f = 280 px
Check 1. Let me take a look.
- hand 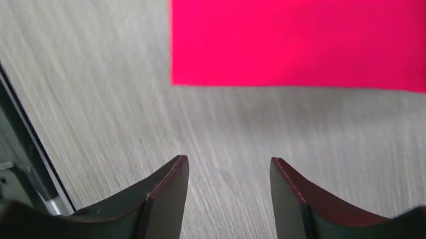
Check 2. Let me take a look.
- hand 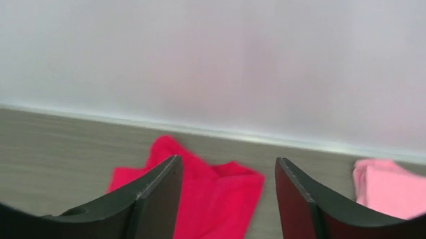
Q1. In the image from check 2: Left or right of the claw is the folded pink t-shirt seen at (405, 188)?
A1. right

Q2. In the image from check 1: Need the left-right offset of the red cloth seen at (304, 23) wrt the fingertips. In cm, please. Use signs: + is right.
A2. +4.9

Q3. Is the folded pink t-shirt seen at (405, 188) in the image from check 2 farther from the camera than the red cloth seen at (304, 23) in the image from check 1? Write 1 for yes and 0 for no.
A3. 1

